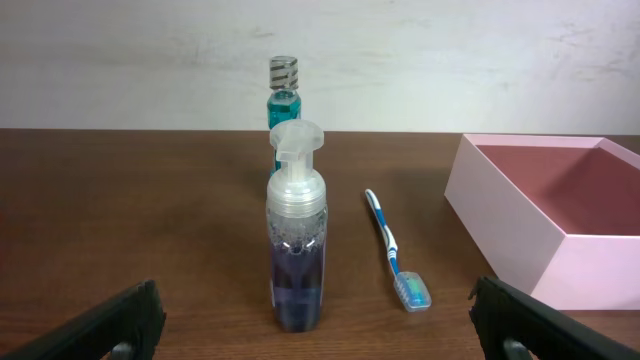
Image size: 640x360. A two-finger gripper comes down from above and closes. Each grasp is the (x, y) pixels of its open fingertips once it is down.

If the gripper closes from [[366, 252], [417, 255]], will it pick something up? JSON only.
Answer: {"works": true}

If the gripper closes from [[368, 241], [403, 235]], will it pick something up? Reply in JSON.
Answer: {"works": true}

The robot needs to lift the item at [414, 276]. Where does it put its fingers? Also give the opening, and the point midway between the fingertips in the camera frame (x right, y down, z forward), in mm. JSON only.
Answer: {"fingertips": [[373, 242], [400, 239]], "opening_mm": 32, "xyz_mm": [74, 67, 362]}

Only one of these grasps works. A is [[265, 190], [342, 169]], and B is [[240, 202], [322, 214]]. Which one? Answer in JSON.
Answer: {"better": "A", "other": "misses"}

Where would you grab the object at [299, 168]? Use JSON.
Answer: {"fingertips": [[236, 173], [357, 177]]}

